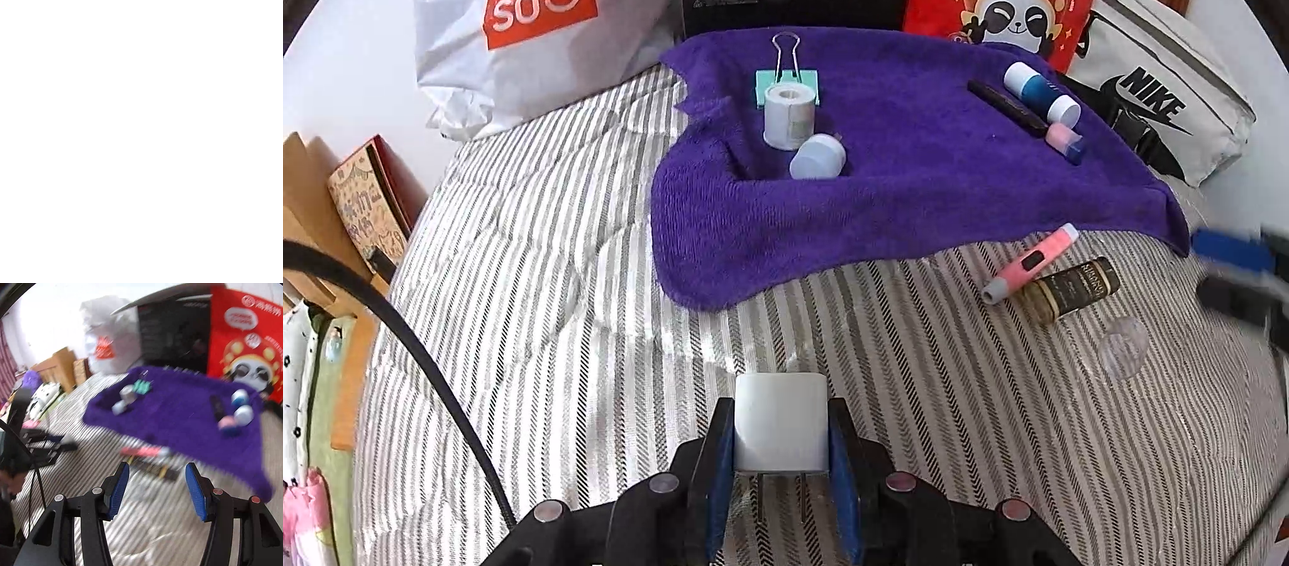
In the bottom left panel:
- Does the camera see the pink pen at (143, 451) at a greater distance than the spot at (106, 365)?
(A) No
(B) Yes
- (A) No
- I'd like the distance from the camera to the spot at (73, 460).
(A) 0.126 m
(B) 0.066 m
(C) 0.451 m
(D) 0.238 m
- (D) 0.238 m
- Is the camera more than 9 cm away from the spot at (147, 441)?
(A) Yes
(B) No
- (A) Yes
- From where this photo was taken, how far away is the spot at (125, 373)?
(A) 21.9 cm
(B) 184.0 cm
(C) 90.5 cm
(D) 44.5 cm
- (D) 44.5 cm
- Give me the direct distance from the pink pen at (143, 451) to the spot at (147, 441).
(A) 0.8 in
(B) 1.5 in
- (A) 0.8 in
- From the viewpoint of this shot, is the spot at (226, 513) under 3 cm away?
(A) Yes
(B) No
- (B) No
